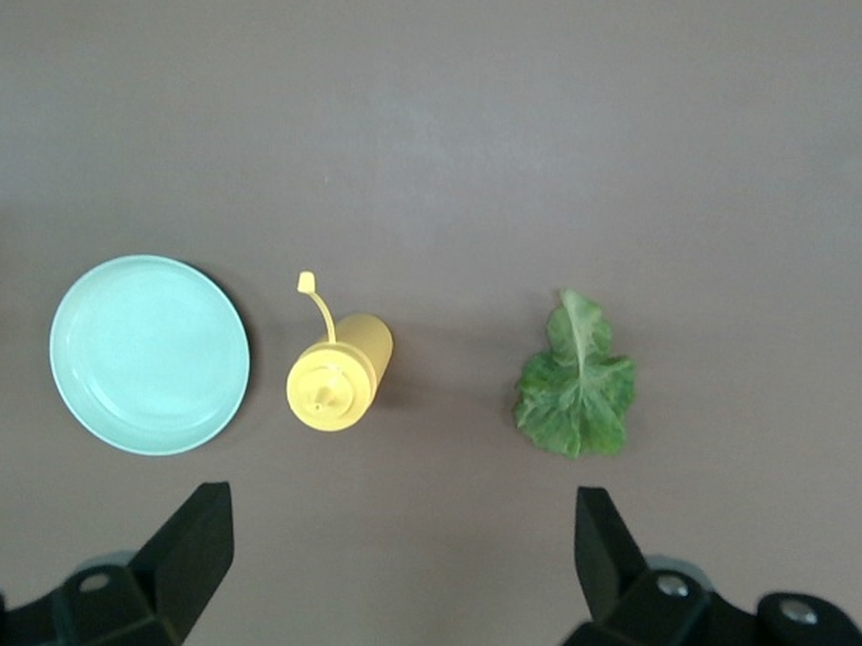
If only the green lettuce leaf can be moved, which way, right or left, should it go in the camera image to line up with the gripper?
=> left
Would tapping the green lettuce leaf from the right move it closer to the middle of the image?
=> yes
